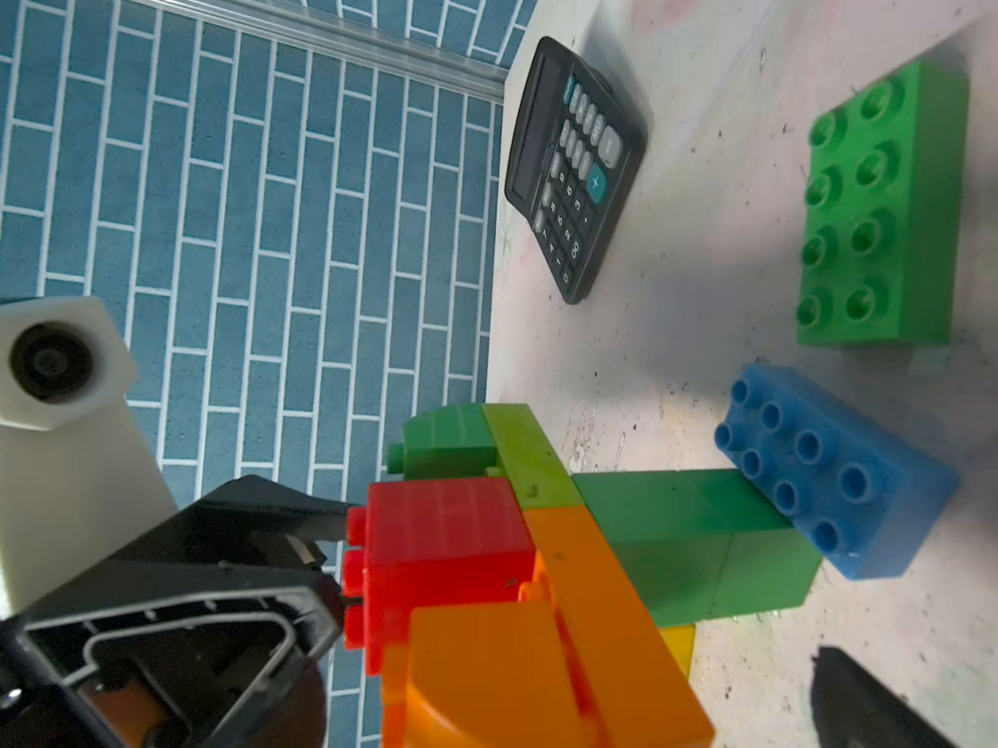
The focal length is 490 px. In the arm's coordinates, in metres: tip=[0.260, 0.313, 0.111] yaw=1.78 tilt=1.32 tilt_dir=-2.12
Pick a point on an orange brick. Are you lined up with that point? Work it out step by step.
Orange brick: at (530, 697)
Going straight down, the gripper lands at: (566, 672)
Gap right in the image ≈ 0.010 m (measured in the arm's xy plane; from this camera angle, the point appears left of the landing spot)
Gap up in the image ≈ -0.001 m
Image right, in the arm's axes = (cos(yaw), sin(yaw)) = (cos(1.78), sin(1.78)) = (-0.208, 0.978)
Image up, in the arm's axes = (-sin(yaw), cos(yaw)) = (-0.978, -0.208)
Move = gap right × image right + gap up × image up = 0.010 × (-0.208, 0.978) + (-0.001) × (-0.978, -0.208) = (-0.001, 0.010) m
New position = tip + move = (0.260, 0.313) + (-0.001, 0.010) = (0.259, 0.323) m
Length of the move = √((-0.001)² + 0.010²) = 0.010 m
Lined up (within 0.02 m)? 0.010 < 0.02, so yes
